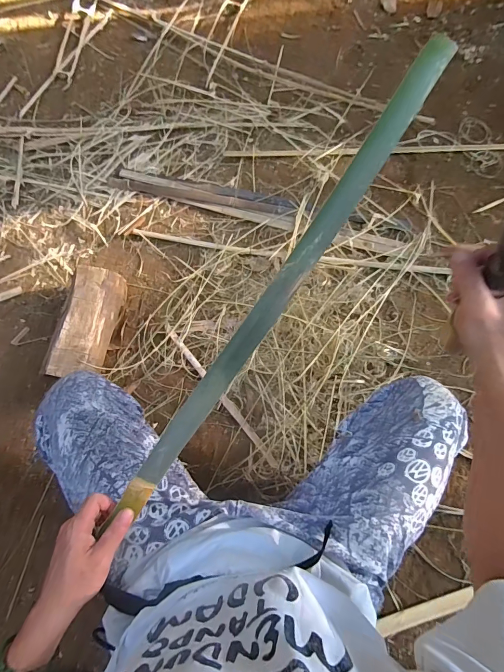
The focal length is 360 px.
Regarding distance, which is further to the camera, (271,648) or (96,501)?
(96,501)

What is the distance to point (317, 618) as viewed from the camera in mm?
302

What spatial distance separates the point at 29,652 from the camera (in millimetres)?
338

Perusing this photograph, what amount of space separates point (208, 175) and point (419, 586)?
46.75 inches

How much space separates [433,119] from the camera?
116.9 cm

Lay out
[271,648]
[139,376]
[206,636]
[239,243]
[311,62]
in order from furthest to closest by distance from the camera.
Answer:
1. [311,62]
2. [239,243]
3. [139,376]
4. [206,636]
5. [271,648]

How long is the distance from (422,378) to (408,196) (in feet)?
2.324

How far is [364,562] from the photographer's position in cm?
49.2

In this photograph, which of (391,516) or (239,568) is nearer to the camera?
(239,568)

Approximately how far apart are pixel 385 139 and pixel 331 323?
528 millimetres

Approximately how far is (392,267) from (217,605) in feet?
2.862

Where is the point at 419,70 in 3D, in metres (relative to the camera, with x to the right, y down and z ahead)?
(0.186, -0.294, 0.422)

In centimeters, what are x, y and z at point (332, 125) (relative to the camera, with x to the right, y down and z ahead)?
(24.8, -65.1, 116.5)

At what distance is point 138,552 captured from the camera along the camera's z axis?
500 millimetres

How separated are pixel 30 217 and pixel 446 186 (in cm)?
124.4

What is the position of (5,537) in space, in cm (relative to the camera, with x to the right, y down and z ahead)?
(-55.8, 45.7, 75.9)

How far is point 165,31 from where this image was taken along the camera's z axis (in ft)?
4.276

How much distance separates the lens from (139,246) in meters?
1.020

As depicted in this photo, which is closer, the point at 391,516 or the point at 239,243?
the point at 391,516

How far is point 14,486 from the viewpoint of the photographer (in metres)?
0.807

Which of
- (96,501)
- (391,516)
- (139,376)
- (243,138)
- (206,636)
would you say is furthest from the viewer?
(243,138)

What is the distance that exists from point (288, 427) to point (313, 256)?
1.697 feet

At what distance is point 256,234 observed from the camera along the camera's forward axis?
1.037 meters
